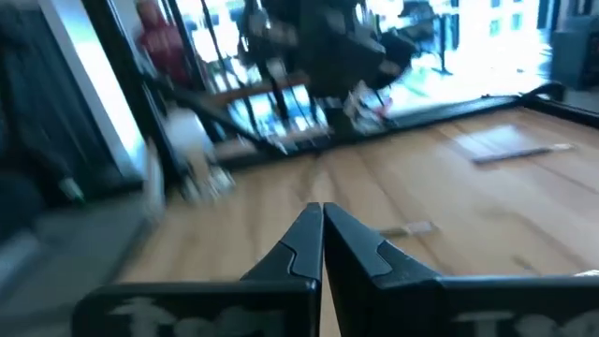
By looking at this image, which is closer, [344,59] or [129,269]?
[344,59]

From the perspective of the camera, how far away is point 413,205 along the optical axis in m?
0.402

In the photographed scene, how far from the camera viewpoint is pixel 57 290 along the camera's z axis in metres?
0.404

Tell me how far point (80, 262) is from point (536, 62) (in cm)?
436.9

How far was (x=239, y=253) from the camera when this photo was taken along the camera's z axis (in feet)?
1.286

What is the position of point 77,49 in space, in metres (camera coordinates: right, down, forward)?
(-2.173, -1.153, 2.975)

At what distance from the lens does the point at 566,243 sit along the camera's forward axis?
294 mm

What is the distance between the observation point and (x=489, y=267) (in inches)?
11.44

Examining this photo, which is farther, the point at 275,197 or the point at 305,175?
the point at 305,175

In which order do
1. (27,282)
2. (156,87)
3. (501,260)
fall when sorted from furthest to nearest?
(156,87) > (27,282) > (501,260)

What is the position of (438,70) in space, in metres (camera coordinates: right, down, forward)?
(1.939, -1.315, 4.178)

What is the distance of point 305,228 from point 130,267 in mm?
424

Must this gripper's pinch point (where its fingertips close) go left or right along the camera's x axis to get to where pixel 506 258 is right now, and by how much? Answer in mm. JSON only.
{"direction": "right", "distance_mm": 193}

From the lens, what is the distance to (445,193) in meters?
0.409

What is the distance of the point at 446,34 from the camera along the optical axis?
4055 mm

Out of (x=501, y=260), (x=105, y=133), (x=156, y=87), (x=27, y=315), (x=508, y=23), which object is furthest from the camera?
(x=508, y=23)

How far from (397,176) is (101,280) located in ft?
1.457

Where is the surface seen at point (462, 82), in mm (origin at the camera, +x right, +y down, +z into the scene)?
(1867, -942, 3427)

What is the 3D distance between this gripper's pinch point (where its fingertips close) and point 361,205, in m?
0.330

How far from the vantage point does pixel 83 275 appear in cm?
42.1

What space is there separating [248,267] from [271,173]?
25.0cm

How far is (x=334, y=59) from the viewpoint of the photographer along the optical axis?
27.2 centimetres

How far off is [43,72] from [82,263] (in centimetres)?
310.8

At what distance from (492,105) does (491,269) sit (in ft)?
1.456

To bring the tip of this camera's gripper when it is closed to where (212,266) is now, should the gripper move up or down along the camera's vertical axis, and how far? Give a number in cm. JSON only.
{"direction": "down", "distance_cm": 10.6}

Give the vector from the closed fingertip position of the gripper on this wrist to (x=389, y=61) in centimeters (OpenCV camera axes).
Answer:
(8.9, -13.2, 21.9)

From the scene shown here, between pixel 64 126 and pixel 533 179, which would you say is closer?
pixel 533 179
